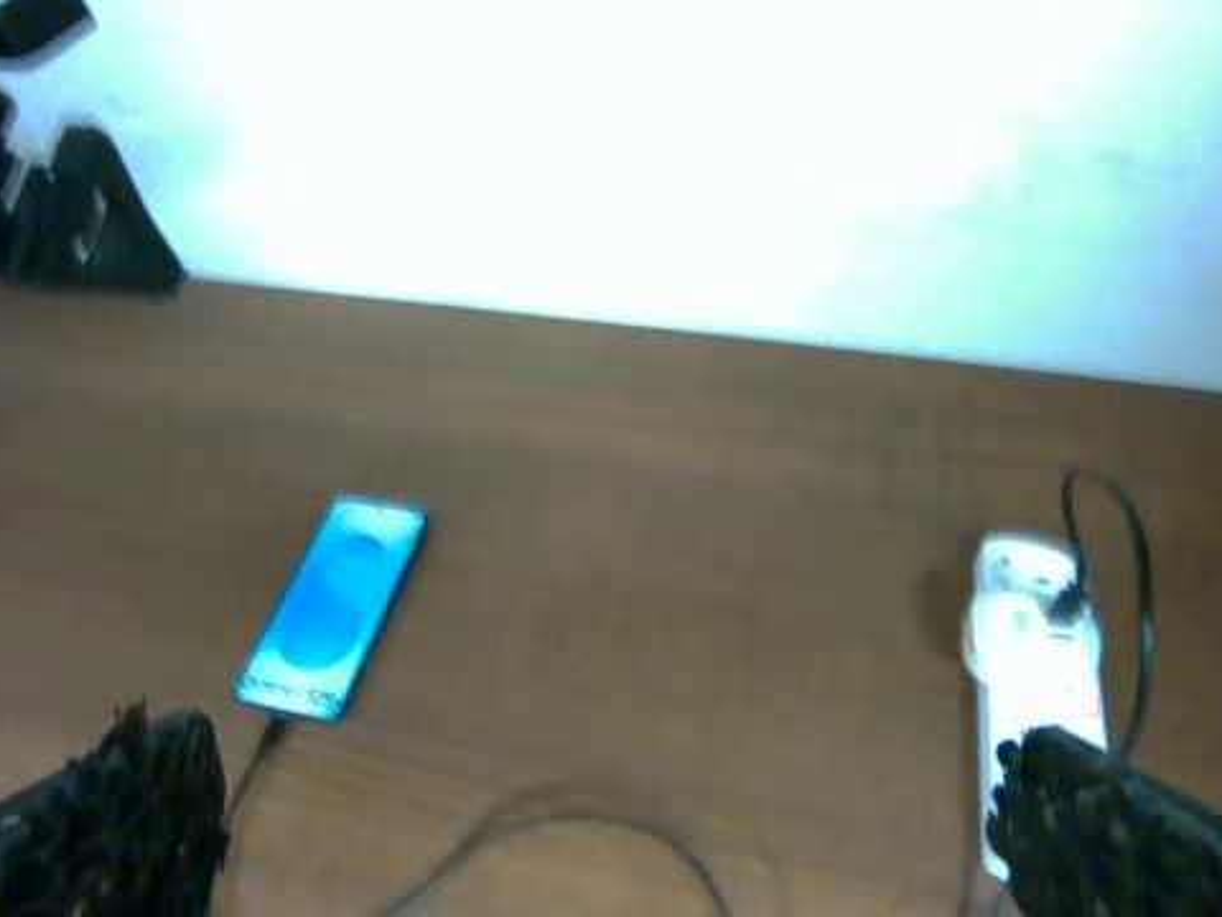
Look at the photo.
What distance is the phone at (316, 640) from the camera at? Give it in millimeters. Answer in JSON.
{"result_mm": 534}
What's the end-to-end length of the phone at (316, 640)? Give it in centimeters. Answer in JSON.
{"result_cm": 15.8}
